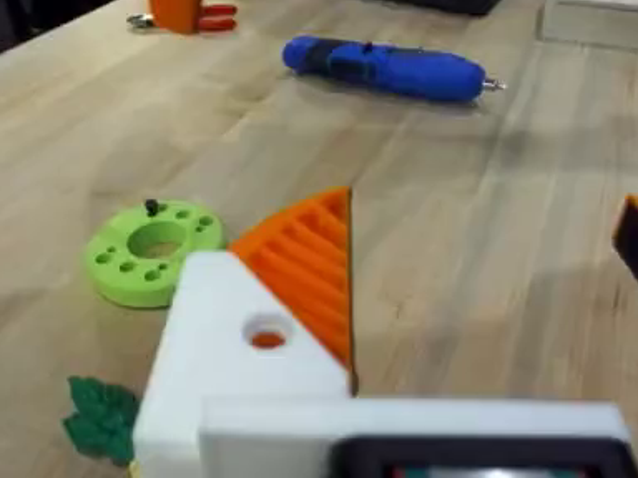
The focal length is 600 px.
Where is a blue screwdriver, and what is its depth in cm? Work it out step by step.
Position in the image: (424, 73)
Endpoints: (282, 56), (500, 84)
Span in pixels = √((500 − 282)² + (84 − 56)²) = 220 px
Physical span ≈ 22.2 cm
Depth = focal length × physical span / span in pixels = 600 × 22.2 / 220 = 60.5 cm
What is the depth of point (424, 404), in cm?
10.4
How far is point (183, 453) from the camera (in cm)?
11.5
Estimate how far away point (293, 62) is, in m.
0.627
